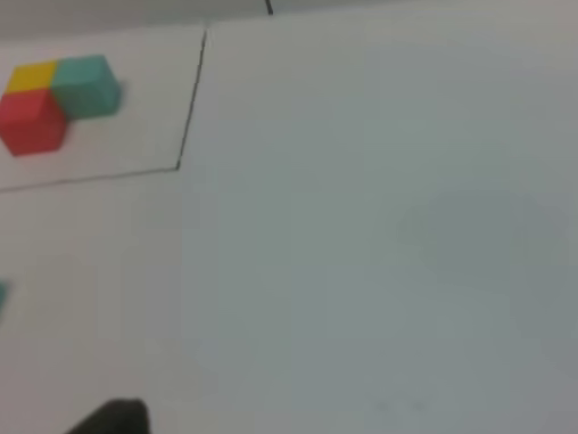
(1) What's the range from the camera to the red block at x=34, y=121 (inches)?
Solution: It's roughly 21.4 in from the lens.
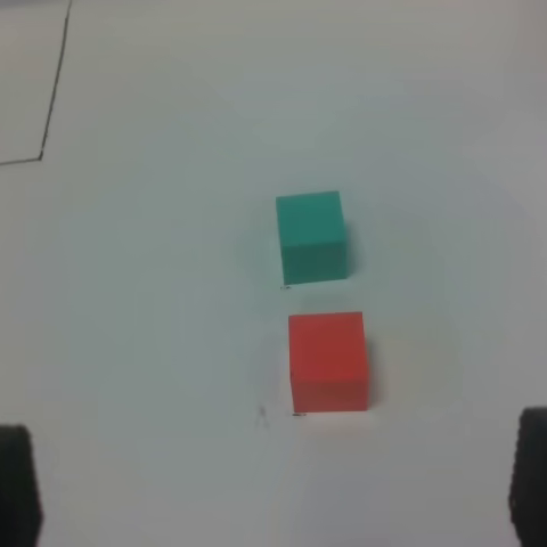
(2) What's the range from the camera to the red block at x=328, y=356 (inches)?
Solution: It's roughly 13.5 in from the lens.
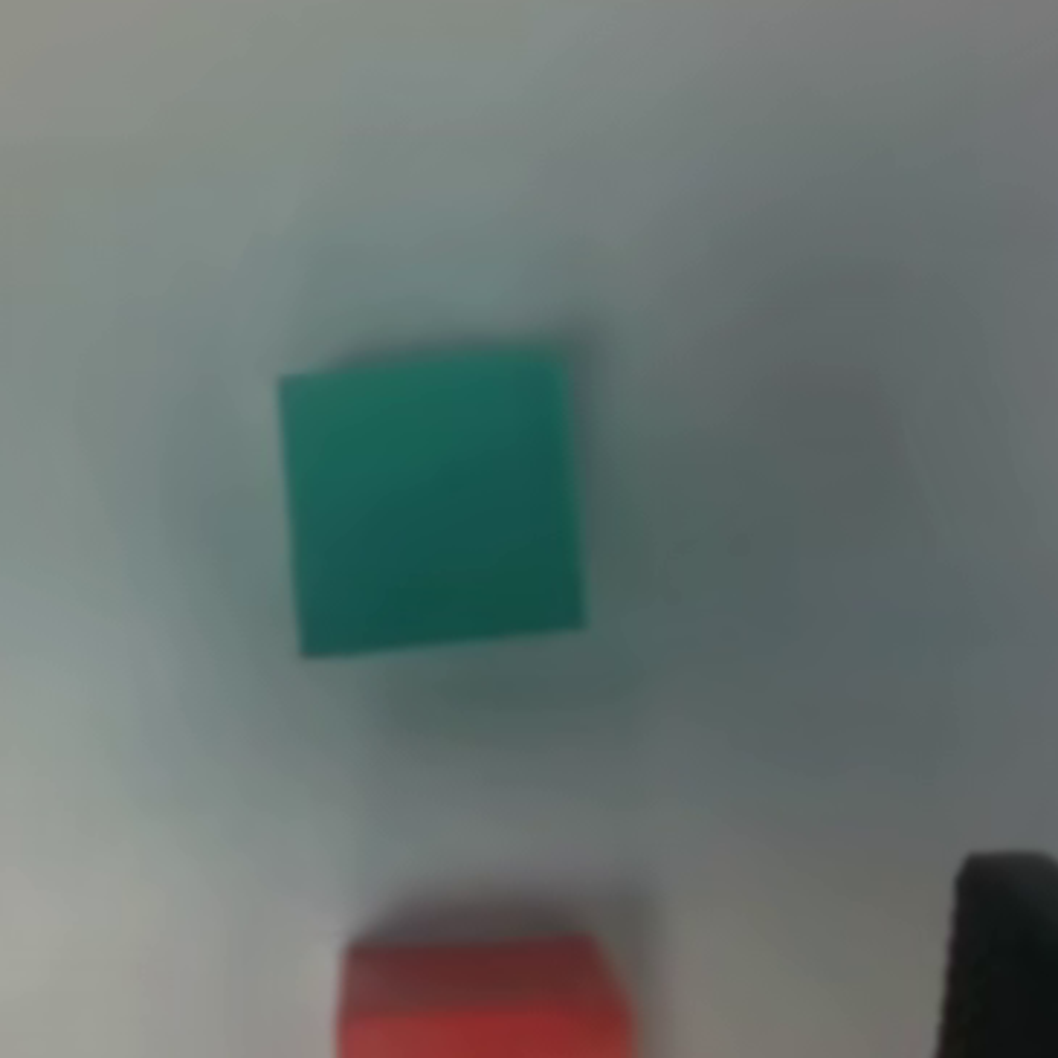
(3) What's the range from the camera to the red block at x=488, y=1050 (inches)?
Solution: It's roughly 9.1 in from the lens.
